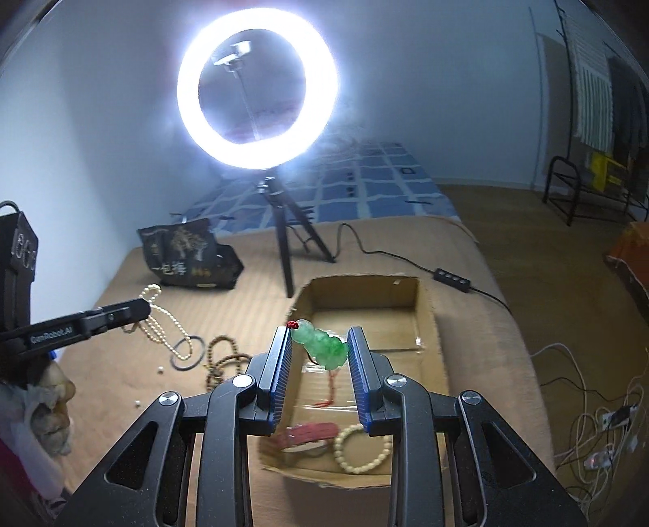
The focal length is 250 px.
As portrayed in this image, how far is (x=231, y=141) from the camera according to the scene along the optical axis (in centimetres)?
33.6

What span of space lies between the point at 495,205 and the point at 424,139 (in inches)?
24.30

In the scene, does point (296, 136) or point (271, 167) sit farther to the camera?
point (271, 167)

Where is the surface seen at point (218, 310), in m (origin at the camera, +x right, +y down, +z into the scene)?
(-0.185, 0.075, 0.427)

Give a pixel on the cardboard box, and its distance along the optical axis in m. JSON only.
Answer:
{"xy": [426, 324], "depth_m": 0.288}

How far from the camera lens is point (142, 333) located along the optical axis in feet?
1.316

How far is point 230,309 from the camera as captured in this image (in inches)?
16.71

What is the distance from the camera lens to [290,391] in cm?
27.0

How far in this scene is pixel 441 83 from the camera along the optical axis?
3.564 feet

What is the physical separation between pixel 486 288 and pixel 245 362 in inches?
16.32

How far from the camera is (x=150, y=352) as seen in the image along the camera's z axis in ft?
1.189

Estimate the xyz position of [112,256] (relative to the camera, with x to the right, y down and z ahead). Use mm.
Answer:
(-656, -41, 591)

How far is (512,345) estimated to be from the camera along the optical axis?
27.3 centimetres

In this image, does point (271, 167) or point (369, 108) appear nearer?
point (271, 167)

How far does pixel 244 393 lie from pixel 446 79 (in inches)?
69.52

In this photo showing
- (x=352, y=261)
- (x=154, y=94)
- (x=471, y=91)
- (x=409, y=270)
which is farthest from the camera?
(x=471, y=91)

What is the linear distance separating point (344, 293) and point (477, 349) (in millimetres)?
214

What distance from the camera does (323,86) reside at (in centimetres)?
24.5

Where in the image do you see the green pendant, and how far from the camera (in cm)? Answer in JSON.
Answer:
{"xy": [321, 345], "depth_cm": 11.8}
